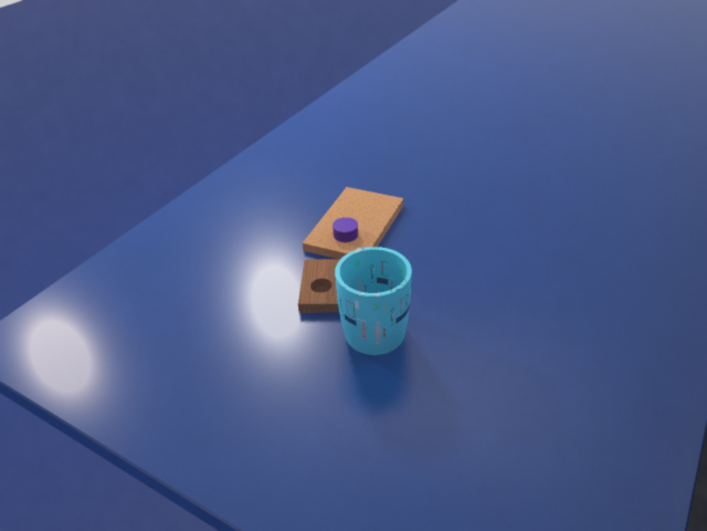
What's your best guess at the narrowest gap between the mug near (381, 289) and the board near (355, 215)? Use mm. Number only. 61
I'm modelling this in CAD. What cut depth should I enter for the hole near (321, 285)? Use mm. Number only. 12
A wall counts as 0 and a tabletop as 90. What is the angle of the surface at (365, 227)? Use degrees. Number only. 90
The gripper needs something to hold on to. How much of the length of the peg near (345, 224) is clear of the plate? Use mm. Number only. 17
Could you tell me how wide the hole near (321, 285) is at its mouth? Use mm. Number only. 27
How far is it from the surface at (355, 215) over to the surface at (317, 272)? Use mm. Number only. 131
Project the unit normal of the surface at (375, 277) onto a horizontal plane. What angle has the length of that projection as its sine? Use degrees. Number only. 88
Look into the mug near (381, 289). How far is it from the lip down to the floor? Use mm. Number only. 88
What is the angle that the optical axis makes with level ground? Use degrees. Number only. 39
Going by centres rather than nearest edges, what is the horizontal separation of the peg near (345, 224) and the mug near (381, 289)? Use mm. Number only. 172
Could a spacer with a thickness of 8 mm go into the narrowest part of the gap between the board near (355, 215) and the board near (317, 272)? yes
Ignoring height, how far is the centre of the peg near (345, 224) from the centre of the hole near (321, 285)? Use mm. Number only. 105
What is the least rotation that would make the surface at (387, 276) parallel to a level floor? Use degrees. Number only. 88
